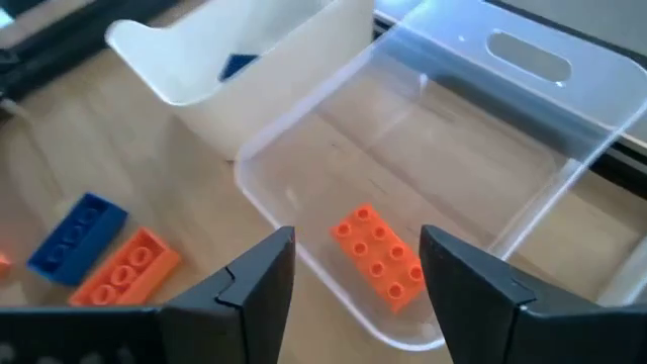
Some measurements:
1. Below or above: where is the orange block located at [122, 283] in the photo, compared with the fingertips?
Below
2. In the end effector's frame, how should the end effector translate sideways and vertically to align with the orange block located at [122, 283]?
Left 15.1 centimetres / down 8.5 centimetres
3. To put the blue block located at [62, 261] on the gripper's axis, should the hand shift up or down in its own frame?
Down
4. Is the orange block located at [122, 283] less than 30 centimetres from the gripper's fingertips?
Yes
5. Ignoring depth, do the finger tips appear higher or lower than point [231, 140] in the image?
Lower
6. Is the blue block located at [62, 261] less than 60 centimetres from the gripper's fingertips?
Yes
